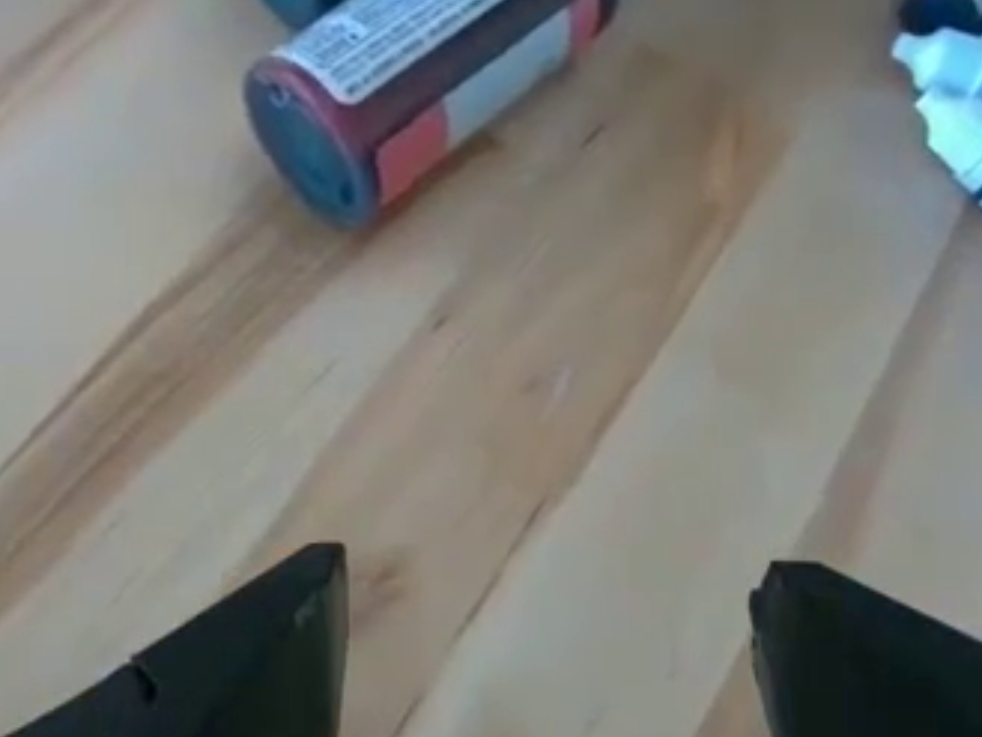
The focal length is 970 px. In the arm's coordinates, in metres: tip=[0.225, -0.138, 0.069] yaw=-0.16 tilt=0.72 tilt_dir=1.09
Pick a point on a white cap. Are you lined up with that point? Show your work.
White cap: at (980, 141)
Going straight down, the gripper lands at: (422, 649)
Gap right in the picture: about 0.126 m
Gap up in the picture: about 0.117 m
Picture right, in the arm's axes = (cos(yaw), sin(yaw)) = (cos(-0.16), sin(-0.16)) = (0.987, -0.159)
Picture up, in the arm's axes = (-sin(yaw), cos(yaw)) = (0.159, 0.987)
Move = gap right * picture right + gap up * picture up = 0.126 * (0.987, -0.159) + 0.117 * (0.159, 0.987) = (0.143, 0.095) m
New position = tip + move = (0.225, -0.138) + (0.143, 0.095) = (0.368, -0.043) m
Length of the move = sqrt(0.143^2 + 0.095^2) = 0.172 m
Lined up (within 0.02 m)? 0.172 >= 0.02, so no
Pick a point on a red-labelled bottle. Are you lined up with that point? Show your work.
Red-labelled bottle: at (410, 67)
Going straight down, the gripper lands at: (422, 649)
Gap right in the picture: about -0.011 m
Gap up in the picture: about 0.100 m
Picture right, in the arm's axes = (cos(yaw), sin(yaw)) = (cos(-0.16), sin(-0.16)) = (0.987, -0.159)
Picture up, in the arm's axes = (-sin(yaw), cos(yaw)) = (0.159, 0.987)
Move = gap right * picture right + gap up * picture up = -0.011 * (0.987, -0.159) + 0.100 * (0.159, 0.987) = (0.005, 0.100) m
New position = tip + move = (0.225, -0.138) + (0.005, 0.100) = (0.230, -0.038) m
Length of the move = sqrt(0.005^2 + 0.100^2) = 0.100 m
Lined up (within 0.02 m)? 0.100 >= 0.02, so no
